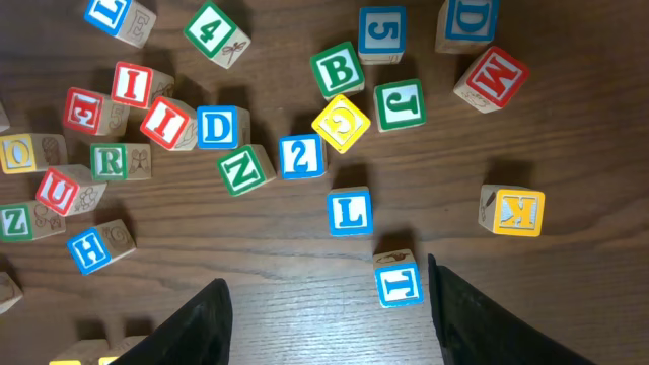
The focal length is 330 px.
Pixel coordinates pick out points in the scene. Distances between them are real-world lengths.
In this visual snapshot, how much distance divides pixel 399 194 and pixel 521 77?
0.366ft

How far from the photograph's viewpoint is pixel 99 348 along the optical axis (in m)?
0.287

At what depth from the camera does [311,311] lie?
0.889ft

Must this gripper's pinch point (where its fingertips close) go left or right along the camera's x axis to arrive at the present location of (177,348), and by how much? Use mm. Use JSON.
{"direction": "left", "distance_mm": 28}

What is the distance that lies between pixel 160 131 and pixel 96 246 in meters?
0.106

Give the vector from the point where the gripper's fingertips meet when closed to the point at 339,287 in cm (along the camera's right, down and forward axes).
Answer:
(1.5, 5.1, 17.1)

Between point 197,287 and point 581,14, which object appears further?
point 197,287

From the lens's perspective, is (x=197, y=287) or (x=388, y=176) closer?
(x=388, y=176)

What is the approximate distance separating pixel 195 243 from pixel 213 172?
63 mm

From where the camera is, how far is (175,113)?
237 millimetres

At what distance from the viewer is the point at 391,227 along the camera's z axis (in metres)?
0.257

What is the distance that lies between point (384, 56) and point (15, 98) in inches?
12.47

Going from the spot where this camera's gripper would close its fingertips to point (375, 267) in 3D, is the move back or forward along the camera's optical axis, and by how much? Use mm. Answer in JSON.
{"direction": "forward", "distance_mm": 138}

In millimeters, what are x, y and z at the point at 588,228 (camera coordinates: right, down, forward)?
(197, 35, 239)

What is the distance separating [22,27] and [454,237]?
397 mm

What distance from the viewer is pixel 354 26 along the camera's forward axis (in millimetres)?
246

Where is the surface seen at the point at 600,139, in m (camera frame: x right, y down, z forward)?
(0.200, -0.030, 0.233)

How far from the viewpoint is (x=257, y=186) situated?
24.0 cm

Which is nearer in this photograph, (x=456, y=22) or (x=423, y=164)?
(x=456, y=22)

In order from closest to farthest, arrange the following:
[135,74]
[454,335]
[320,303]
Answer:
1. [454,335]
2. [135,74]
3. [320,303]

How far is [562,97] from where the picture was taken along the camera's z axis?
23.4 cm

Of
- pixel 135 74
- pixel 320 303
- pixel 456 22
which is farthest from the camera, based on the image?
pixel 320 303

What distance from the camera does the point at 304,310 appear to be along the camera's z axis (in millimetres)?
271

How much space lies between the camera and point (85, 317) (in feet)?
0.975

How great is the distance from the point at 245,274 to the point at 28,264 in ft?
0.678

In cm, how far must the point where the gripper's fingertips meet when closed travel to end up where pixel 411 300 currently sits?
15.6

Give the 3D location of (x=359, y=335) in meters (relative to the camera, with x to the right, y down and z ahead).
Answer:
(0.031, 0.126, 0.268)
